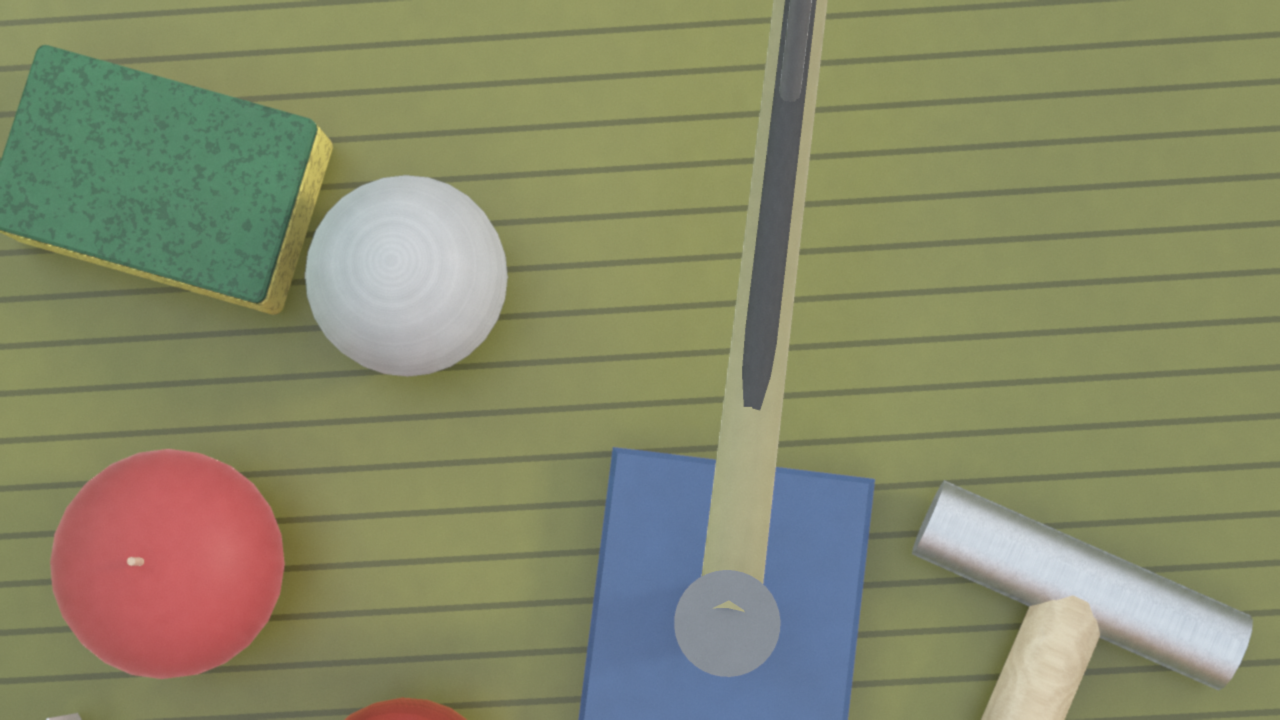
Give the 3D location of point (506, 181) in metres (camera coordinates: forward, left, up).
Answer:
(0.748, 0.047, 0.063)

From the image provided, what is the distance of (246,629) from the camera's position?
2.262ft

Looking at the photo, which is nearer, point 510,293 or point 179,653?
point 179,653

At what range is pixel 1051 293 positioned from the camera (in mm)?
737

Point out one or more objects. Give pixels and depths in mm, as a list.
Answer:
- sponge [160,178]: 718 mm
- ball [406,275]: 679 mm

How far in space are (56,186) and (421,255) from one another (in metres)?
0.14

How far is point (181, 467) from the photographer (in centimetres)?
68.7

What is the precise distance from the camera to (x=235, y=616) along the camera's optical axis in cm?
68.1

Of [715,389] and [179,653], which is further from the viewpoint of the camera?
[715,389]

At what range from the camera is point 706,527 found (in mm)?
717

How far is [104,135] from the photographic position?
2.363 ft

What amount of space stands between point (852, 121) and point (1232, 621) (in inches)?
8.36

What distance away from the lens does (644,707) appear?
2.335ft

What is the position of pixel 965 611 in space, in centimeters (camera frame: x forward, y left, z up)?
(72.6, -11.1, -8.5)

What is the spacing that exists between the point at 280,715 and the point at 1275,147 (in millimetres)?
395

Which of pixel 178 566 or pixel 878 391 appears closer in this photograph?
pixel 178 566

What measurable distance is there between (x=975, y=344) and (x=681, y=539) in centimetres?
12.2

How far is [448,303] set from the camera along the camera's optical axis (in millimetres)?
685
